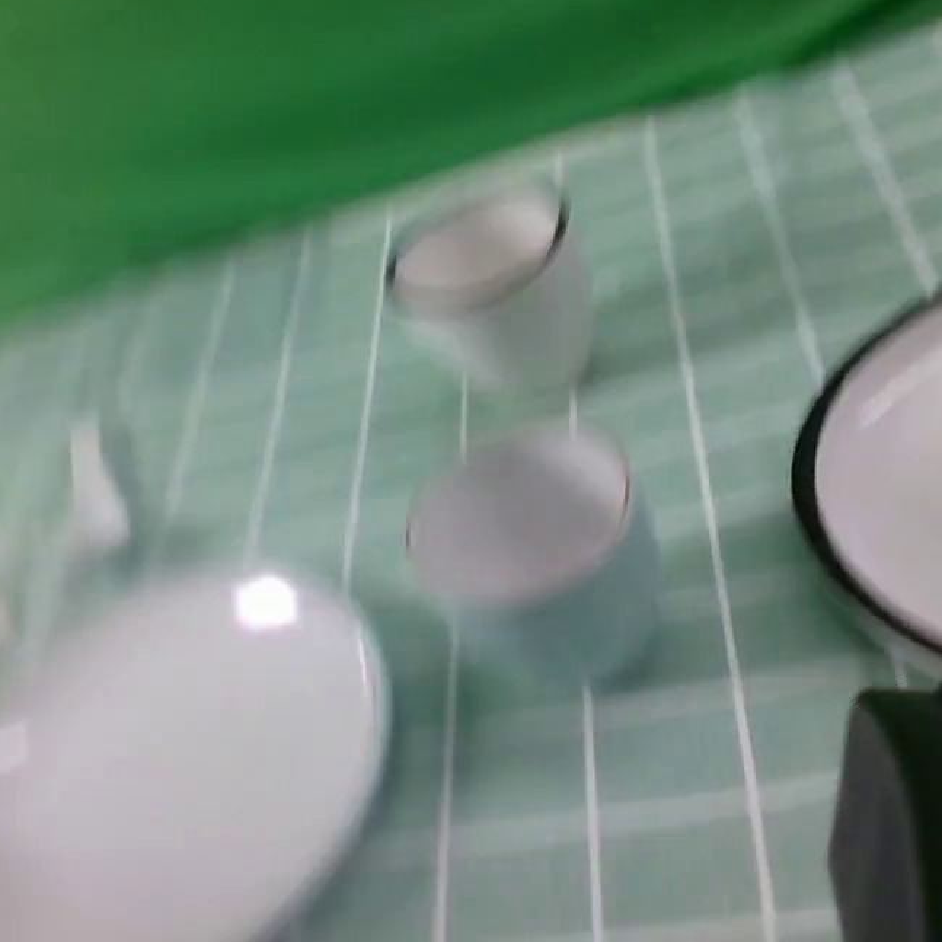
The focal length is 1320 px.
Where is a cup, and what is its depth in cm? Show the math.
Location: (529, 539)
Edges: (491, 443), (586, 681)
Size in pixels = √((586 - 491)² + (681 - 443)²) = 256 px
Actual size ≈ 8.7 cm
Distance from the camera = focal length × actual size / size in pixels = 1320 × 8.7 / 256 = 44.9 cm
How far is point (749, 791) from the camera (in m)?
0.379
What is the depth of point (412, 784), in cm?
42.6
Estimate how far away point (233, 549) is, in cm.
54.4
